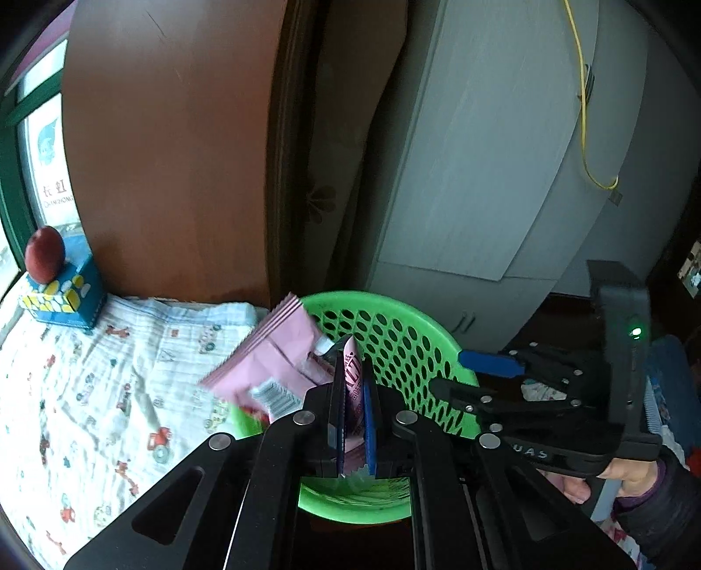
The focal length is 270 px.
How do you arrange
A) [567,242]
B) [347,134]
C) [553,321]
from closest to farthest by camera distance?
[347,134]
[567,242]
[553,321]

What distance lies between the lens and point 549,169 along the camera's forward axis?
0.42m

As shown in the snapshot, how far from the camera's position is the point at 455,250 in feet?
1.95

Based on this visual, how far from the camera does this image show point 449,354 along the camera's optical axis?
31.8 centimetres

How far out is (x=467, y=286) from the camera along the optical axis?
0.69m

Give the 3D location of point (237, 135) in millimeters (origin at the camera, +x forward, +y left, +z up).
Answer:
(206, 107, 154)

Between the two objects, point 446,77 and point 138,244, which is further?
point 446,77

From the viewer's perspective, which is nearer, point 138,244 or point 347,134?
point 138,244

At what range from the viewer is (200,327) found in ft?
1.06

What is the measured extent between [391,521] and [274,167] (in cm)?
34.5

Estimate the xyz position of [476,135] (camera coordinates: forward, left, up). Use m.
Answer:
(0.395, -0.236, 0.302)

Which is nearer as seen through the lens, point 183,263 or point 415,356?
point 183,263

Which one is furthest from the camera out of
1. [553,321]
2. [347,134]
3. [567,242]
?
[553,321]

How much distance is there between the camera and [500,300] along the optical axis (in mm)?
752

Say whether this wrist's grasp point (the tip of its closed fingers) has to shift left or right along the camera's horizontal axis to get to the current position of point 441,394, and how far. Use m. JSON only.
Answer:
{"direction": "right", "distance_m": 0.067}

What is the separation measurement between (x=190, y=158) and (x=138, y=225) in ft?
0.40

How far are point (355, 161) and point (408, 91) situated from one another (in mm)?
201

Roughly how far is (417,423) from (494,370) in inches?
6.20

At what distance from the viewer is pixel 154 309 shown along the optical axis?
0.33 meters

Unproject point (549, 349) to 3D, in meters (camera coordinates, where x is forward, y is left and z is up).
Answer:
(0.180, -0.169, -0.043)

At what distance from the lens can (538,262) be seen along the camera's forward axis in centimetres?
63.8

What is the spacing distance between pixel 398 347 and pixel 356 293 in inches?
4.02

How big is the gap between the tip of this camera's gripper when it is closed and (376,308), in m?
0.23

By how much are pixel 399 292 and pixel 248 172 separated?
52.5 cm

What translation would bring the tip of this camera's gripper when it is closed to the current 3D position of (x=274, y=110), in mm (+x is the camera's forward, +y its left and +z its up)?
(67, 70, 208)

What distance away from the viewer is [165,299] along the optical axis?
1.128 ft

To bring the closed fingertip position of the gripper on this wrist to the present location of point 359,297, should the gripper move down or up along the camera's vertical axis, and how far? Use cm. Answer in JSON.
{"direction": "up", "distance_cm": 3.5}
